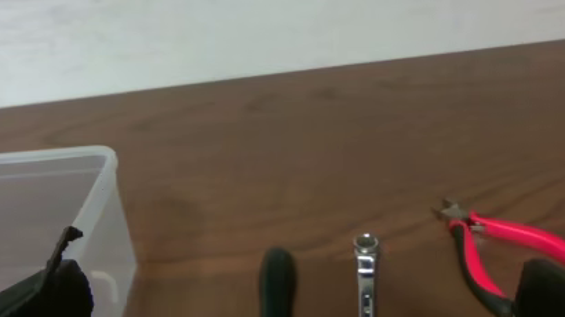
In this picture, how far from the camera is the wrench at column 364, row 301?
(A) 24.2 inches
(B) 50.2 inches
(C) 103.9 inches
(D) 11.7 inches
D
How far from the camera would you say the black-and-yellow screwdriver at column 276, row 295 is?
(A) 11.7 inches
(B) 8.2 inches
A
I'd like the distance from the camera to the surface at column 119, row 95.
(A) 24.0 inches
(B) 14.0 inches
A
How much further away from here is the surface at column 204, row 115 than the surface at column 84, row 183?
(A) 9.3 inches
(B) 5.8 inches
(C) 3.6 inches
A
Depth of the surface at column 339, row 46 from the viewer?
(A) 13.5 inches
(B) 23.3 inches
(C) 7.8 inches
B
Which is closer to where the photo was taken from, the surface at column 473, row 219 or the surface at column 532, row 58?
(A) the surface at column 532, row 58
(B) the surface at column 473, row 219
B
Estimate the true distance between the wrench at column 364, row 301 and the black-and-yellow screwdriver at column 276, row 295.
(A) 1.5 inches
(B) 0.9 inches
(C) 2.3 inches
C
